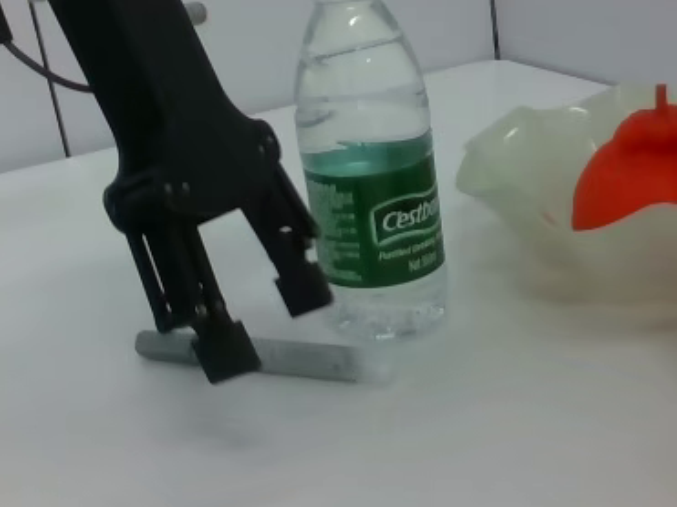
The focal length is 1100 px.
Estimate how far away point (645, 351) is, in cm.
46.0
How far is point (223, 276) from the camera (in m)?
0.609
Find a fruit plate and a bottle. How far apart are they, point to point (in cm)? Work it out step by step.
Fruit plate: pixel (524, 165), depth ≈ 59.3 cm
Bottle: pixel (362, 115), depth ≈ 47.0 cm
Difference across the image ≈ 9.4 cm
Depth difference = 59.3 - 47.0 = 12.3 cm
Straight-line distance = √(difference across the image² + depth difference²) = √(9.4² + 12.3²) = 15.5 cm
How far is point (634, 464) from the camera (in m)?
0.386
